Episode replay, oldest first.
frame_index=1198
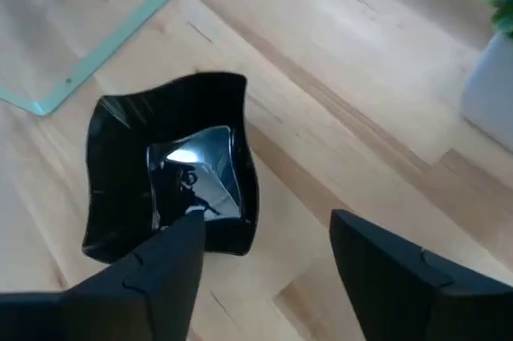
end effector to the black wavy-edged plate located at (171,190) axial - 2.0 in
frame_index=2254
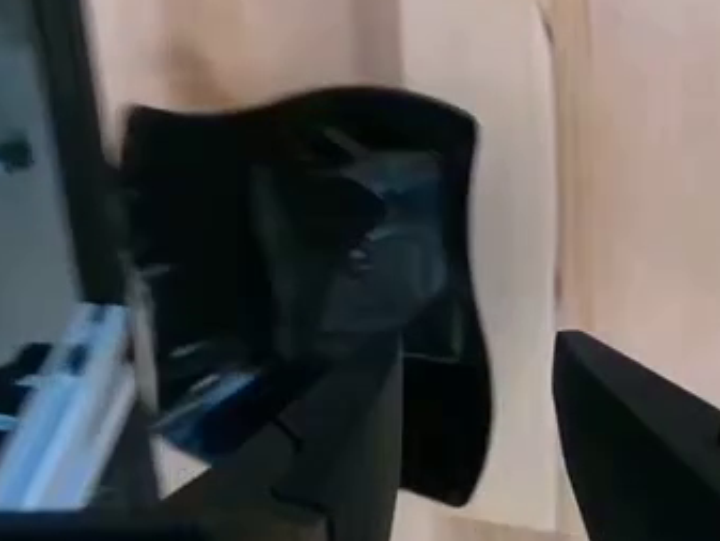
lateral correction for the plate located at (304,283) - left
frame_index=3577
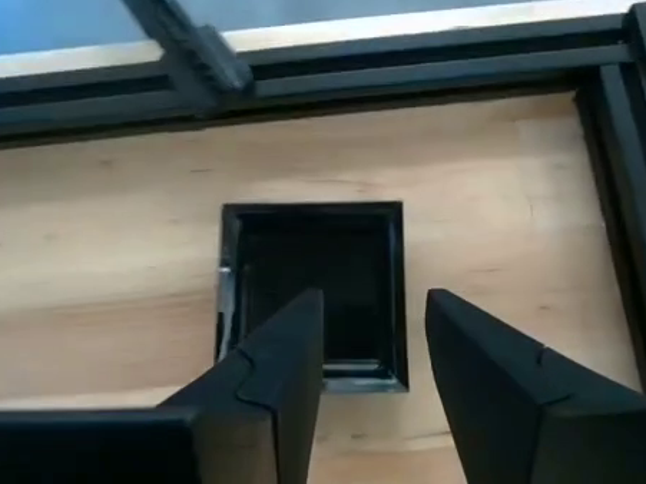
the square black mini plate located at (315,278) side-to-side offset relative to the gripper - left 0.7 in
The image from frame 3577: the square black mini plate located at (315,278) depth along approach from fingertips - 2.0 in
